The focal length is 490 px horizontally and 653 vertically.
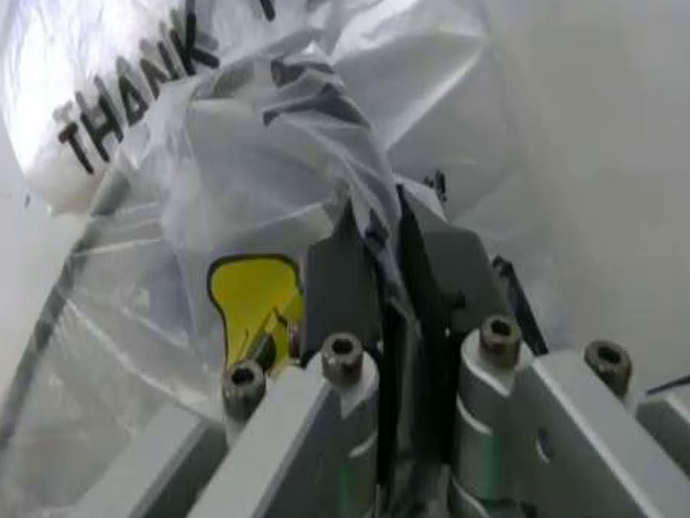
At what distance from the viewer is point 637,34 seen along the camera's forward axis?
33.3 centimetres

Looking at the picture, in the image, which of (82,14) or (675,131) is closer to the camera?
(82,14)

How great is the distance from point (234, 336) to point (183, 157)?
0.051m

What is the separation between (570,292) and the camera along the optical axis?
42.4 centimetres

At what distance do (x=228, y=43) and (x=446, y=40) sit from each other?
0.130m

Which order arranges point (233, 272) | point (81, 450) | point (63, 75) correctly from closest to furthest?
point (233, 272)
point (81, 450)
point (63, 75)

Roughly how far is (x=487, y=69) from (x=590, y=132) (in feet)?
0.403

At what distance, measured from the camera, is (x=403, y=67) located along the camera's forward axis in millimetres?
291

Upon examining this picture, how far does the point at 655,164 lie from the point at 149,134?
0.360 m

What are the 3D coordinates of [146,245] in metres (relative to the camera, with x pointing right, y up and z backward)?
(-0.077, 0.004, -0.189)

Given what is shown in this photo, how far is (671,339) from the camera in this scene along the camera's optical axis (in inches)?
17.33

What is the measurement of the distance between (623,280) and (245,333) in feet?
1.214

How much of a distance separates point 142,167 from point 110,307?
0.155 feet

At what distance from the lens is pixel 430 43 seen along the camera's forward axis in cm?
28.5

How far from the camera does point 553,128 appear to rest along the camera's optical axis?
1.192 ft

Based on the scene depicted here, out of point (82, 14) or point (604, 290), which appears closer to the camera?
point (82, 14)

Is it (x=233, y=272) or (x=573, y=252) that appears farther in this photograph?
(x=573, y=252)

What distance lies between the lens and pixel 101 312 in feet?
0.669

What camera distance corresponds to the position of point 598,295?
16.69 inches

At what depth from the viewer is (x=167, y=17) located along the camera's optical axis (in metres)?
0.295

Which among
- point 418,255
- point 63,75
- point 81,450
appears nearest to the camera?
point 418,255

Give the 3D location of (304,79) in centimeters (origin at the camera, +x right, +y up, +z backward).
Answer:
(-1.3, 4.2, -15.3)

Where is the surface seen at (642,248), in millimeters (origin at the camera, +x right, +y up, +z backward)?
(239, 7, -403)
